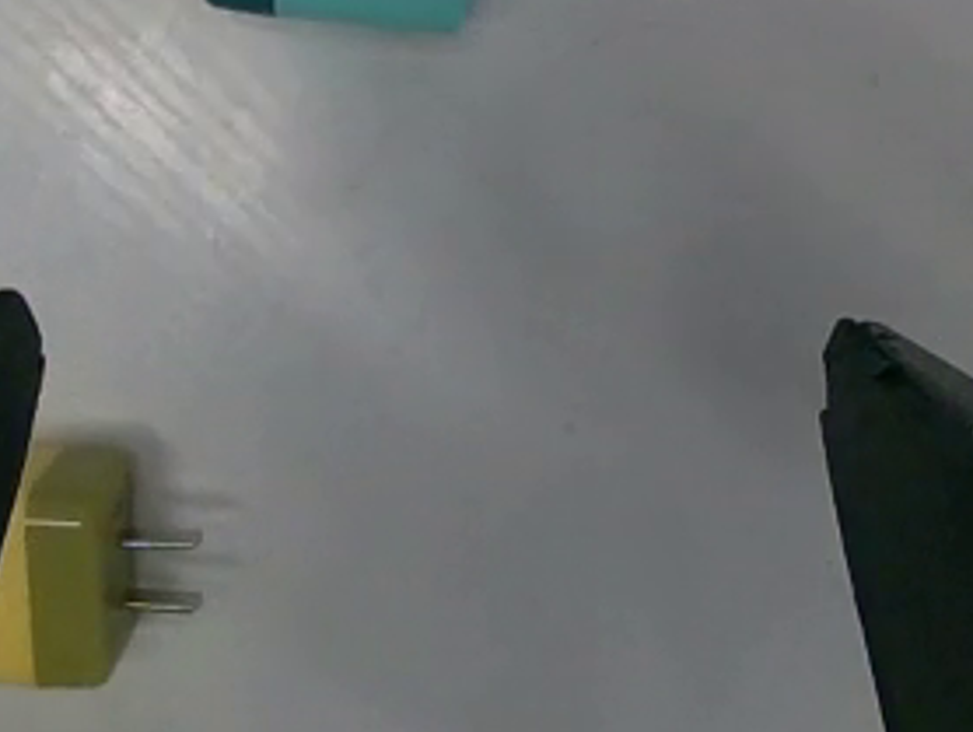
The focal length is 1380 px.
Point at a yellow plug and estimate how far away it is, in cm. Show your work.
Position in the image: (61, 611)
Endpoints: (69, 685), (131, 462)
Size in pixels = sqrt((131 - 69)^2 + (685 - 462)^2) = 231 px
True size ≈ 4.3 cm
Depth = focal length * true size / size in pixels = 1380 * 4.3 / 231 = 25.7 cm
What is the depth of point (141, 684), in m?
0.286
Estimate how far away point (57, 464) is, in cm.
26.7
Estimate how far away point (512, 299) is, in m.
0.268
